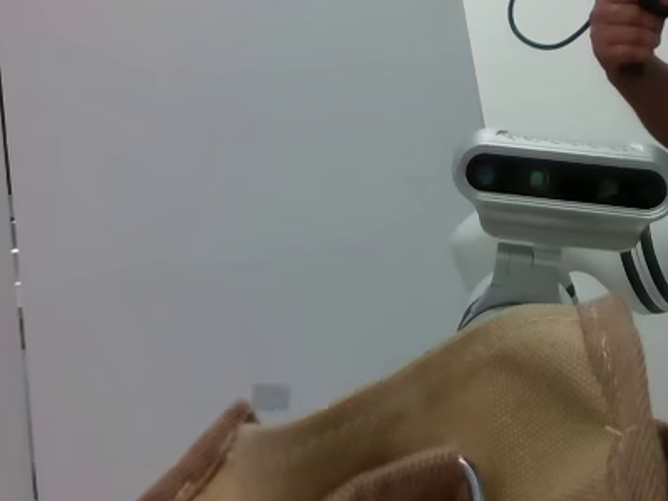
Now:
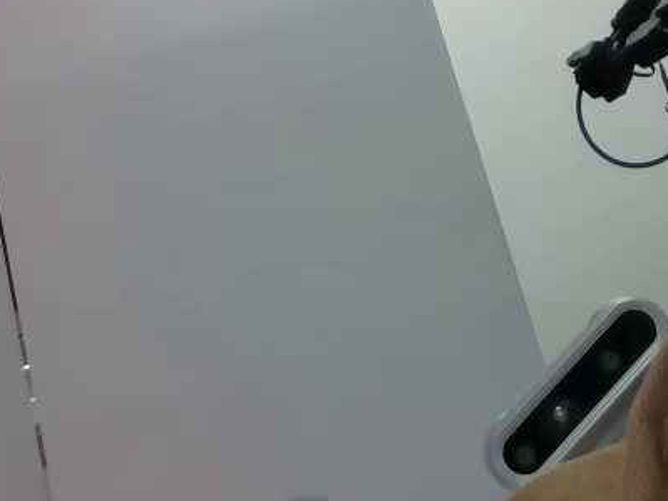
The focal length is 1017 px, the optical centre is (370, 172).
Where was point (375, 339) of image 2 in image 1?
[357, 253]
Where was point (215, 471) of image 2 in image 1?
[189, 362]
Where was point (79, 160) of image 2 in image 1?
[84, 48]
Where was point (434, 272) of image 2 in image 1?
[421, 194]
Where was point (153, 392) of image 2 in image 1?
[137, 282]
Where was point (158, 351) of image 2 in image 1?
[145, 242]
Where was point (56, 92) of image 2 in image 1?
out of view
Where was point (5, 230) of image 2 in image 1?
[7, 110]
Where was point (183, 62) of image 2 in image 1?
out of view
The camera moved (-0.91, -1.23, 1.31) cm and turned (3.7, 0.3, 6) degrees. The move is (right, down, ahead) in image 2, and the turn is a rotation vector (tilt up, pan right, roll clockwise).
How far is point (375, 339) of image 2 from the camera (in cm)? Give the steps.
In image 1: (357, 253)
Lens distortion: small
Without the rotation = (357, 253) rotated by (-3.7, -0.3, -6) degrees = (364, 321)
Parallax in y = 321 - 339 = -18 px
Pixels from centre = 321 - 172 = 149 px
Depth = (focal length * move down - pixels from centre * move ahead) / parallax = (1017 * (-1.23) - 149 * 1.31) / (-18) = (-1250.91 - 195.19) / (-18) = -1446.1 / (-18) = 80.3 cm
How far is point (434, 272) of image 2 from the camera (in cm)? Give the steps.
In image 1: (421, 194)
Lens distortion: small
Without the rotation = (421, 194) rotated by (-3.7, -0.3, -6) degrees = (421, 255)
Parallax in y = 255 - 272 = -17 px
Pixels from centre = 255 - 172 = 83 px
Depth = (focal length * move down - pixels from centre * move ahead) / parallax = (1017 * (-1.23) - 83 * 1.31) / (-17) = (-1250.91 - 108.73) / (-17) = -1359.64 / (-17) = 80.0 cm
